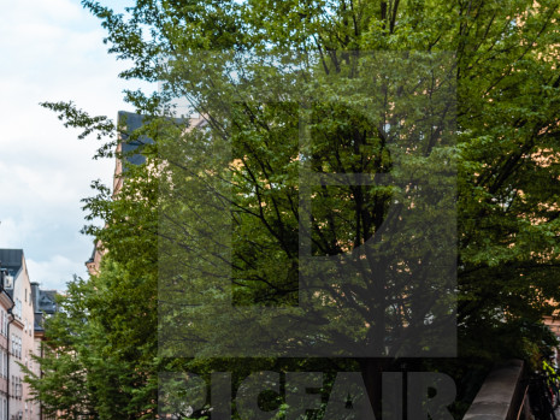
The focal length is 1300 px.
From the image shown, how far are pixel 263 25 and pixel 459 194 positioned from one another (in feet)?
10.0

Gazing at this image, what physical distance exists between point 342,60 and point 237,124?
4.82 feet

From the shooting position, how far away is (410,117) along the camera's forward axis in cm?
1443

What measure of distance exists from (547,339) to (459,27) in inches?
265

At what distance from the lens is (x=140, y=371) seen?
42207 millimetres

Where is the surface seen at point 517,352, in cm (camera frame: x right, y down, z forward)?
(338, 202, 1851)

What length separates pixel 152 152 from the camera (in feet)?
51.0

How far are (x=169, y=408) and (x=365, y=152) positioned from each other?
2592 centimetres

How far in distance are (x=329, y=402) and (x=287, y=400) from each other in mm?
615

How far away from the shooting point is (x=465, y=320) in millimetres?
17347

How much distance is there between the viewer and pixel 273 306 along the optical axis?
52.1 feet

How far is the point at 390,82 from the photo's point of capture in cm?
1413

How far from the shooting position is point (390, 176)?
48.0 feet

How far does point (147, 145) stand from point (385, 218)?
118 inches

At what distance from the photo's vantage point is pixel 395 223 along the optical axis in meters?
15.1

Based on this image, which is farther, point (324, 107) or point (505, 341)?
point (505, 341)

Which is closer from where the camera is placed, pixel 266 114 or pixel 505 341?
pixel 266 114

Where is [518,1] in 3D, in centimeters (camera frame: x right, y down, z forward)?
(281, -245, 1519)

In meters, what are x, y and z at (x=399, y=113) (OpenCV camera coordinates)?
(1.32, -1.07, 14.37)

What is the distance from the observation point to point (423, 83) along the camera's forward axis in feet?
47.5
